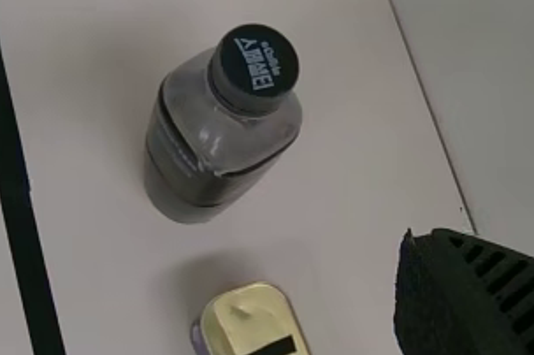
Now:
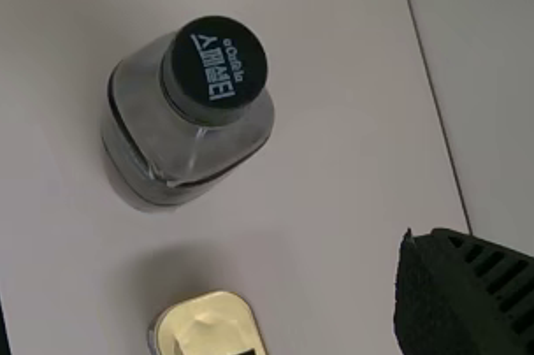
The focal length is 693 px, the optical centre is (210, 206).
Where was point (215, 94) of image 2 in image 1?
[257, 85]
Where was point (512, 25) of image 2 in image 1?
[499, 47]
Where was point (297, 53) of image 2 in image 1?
[311, 85]
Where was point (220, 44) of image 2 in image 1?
[259, 46]
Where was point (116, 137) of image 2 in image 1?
[164, 140]
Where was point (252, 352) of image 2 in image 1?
[290, 338]
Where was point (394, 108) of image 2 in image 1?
[400, 130]
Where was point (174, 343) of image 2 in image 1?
[220, 330]
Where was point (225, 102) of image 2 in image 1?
[266, 92]
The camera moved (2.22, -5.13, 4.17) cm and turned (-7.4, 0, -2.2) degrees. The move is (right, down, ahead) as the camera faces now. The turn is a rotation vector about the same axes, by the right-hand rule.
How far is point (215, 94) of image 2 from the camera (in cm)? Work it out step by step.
Same point in image 1: (257, 85)
Lens distortion: small
With the camera's turn undone = (257, 85) rotated by (7.4, 0, 2.2) degrees = (265, -8)
Disparity in y = -8 - 94 = -102 px
Pixels from centre = -8 - 206 = -214 px
Depth = (focal length × move down - pixels from centre × move ahead) / disparity = (693 × (-5.13) - (-214) × 4.17) / (-102) = (-3555.09 - (-892.38)) / (-102) = -2662.71 / (-102) = 26.1 cm
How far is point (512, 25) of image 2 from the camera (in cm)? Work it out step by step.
Same point in image 1: (499, 47)
Lens distortion: small
With the camera's turn undone = (499, 47) rotated by (7.4, 0, 2.2) degrees = (518, -39)
Disparity in y = -39 - 25 = -64 px
Pixels from centre = -39 - 206 = -245 px
Depth = (focal length × move down - pixels from centre × move ahead) / disparity = (693 × (-5.13) - (-245) × 4.17) / (-64) = (-3555.09 - (-1021.65)) / (-64) = -2533.44 / (-64) = 39.6 cm
